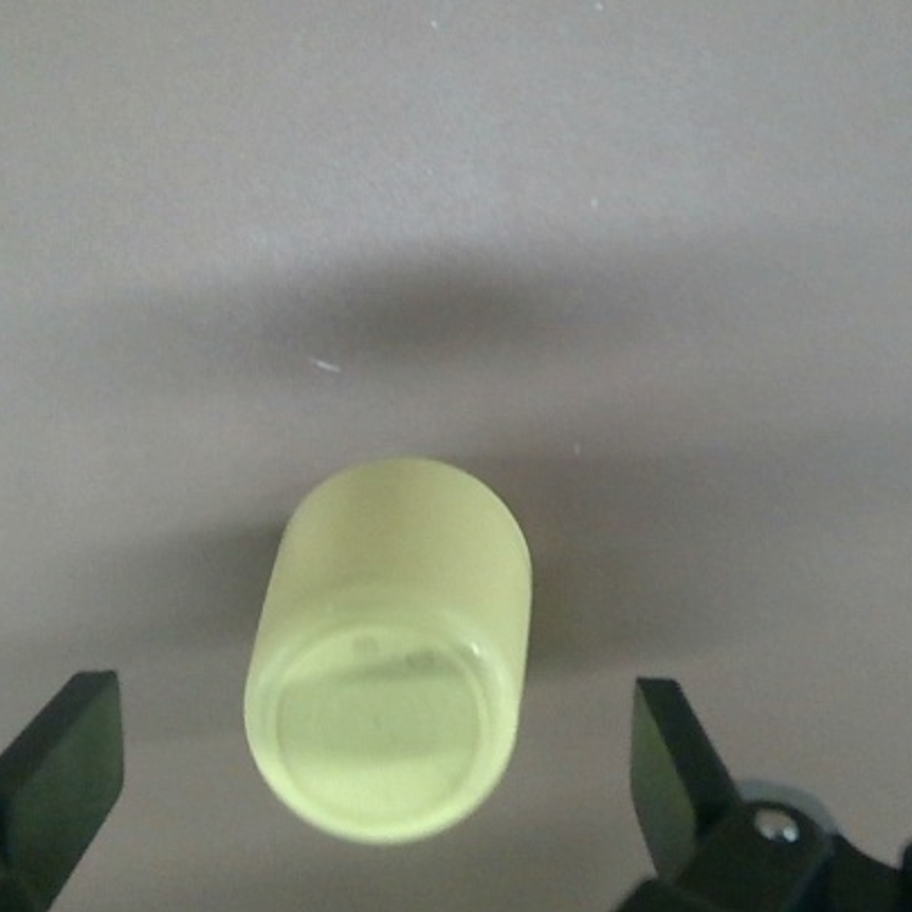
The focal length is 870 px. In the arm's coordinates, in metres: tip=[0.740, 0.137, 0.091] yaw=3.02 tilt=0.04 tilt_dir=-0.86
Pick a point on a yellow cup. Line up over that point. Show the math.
Yellow cup: pixel (389, 652)
Going straight down, the gripper lands at: (389, 681)
Error right in the picture ~ 0.000 m
Error up in the picture ~ 0.006 m
Picture right, in the arm's axes = (cos(yaw), sin(yaw)) = (cos(3.02), sin(3.02)) = (-0.993, 0.121)
Picture up, in the arm's axes = (-sin(yaw), cos(yaw)) = (-0.121, -0.993)
Move = error right * picture right + error up * picture up = 0.000 * (-0.993, 0.121) + 0.006 * (-0.121, -0.993) = (-0.001, -0.006) m
New position = tip + move = (0.740, 0.137) + (-0.001, -0.006) = (0.739, 0.131) m
Distance to move = sqrt((-0.001)**2 + (-0.006)**2) = 0.006 m
Already lined up (within 0.02 m)? 0.006 < 0.02, so yes
